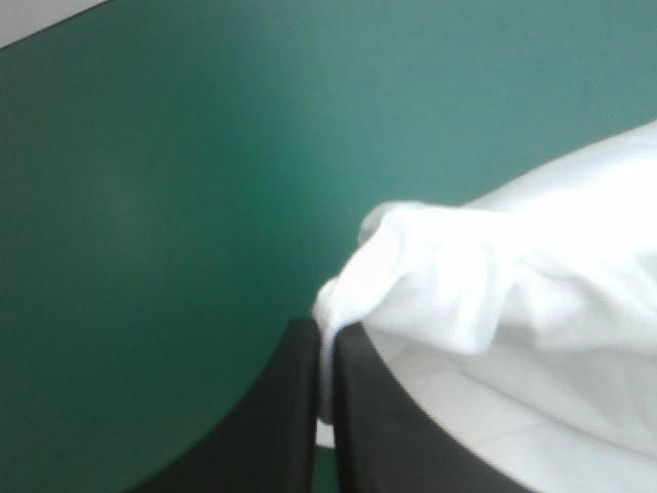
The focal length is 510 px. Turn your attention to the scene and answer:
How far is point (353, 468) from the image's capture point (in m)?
0.07

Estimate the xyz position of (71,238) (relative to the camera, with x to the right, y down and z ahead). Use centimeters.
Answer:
(-13.1, 0.9, 26.5)

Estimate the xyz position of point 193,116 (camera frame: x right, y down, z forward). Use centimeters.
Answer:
(-6.9, -5.5, 26.7)

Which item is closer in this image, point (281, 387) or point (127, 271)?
point (281, 387)

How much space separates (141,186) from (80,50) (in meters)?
0.09

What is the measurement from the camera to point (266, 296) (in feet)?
0.79

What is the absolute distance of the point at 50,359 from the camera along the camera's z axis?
25.3 centimetres

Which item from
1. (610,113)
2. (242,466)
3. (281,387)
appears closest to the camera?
(242,466)

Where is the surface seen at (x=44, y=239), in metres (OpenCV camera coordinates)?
(-0.146, 0.010, 0.268)

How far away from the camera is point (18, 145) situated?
0.28 m

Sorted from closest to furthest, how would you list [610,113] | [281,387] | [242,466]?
1. [242,466]
2. [281,387]
3. [610,113]

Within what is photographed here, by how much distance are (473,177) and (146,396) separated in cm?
18.4

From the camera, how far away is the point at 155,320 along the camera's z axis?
248 millimetres

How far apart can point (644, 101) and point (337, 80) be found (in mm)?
141

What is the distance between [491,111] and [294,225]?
0.11 meters

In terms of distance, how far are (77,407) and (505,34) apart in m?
0.27

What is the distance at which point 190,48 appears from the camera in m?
0.28

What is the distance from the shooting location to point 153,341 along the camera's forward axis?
0.25 meters

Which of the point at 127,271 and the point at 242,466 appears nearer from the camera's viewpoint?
the point at 242,466

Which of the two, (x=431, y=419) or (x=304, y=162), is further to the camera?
(x=304, y=162)

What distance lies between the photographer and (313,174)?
25.0 centimetres

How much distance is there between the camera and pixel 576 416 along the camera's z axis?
0.20 m

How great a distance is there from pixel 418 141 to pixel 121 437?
0.20 m
